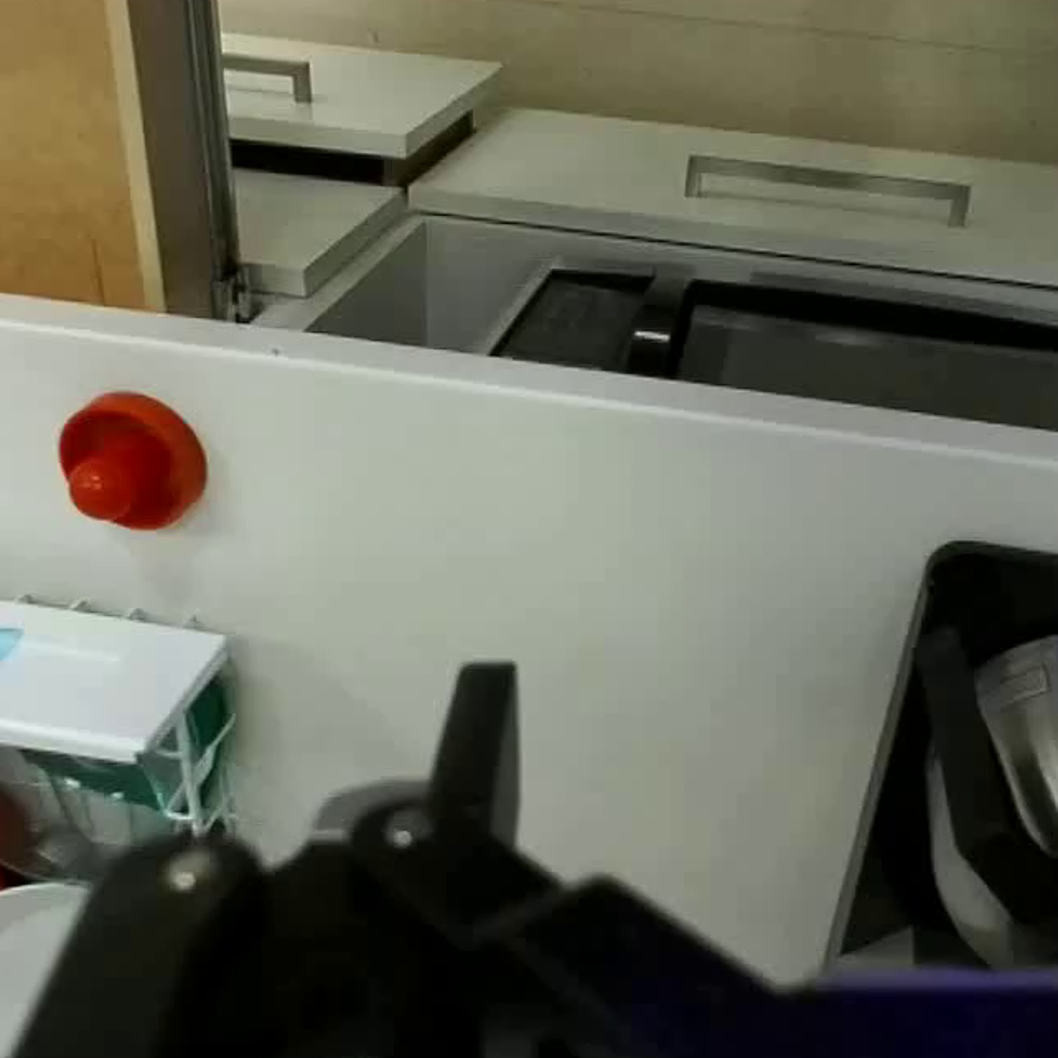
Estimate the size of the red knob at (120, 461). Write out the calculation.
Real span ≈ 7.7 cm
Edges: (60, 461), (205, 461)
Span in pixels = 205 - 60 = 145 px
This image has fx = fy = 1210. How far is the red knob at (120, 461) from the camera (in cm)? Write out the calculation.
Depth = focal length × real span / span in pixels = 1210 × 7.7 / 145 = 64.3 cm
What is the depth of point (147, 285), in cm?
72.6
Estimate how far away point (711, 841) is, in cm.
75.3
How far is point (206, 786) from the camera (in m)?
0.733
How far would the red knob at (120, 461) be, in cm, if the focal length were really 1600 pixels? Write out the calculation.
Depth = focal length × real span / span in pixels = 1600 × 7.7 / 145 = 85.0 cm
